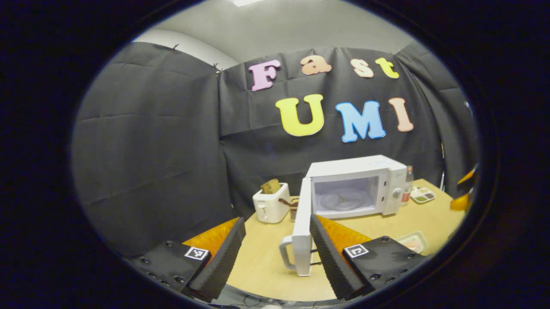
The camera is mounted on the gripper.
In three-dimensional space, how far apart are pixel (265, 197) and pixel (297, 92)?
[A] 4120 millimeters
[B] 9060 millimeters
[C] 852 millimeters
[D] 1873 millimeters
C
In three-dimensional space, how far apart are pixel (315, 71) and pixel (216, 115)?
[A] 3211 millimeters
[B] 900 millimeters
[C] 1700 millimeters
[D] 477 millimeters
B
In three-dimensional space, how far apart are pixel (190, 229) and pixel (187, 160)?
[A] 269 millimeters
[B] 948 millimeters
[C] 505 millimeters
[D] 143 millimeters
C
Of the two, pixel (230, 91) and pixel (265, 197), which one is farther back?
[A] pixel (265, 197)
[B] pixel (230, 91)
B
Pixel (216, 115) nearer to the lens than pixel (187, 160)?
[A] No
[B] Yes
A
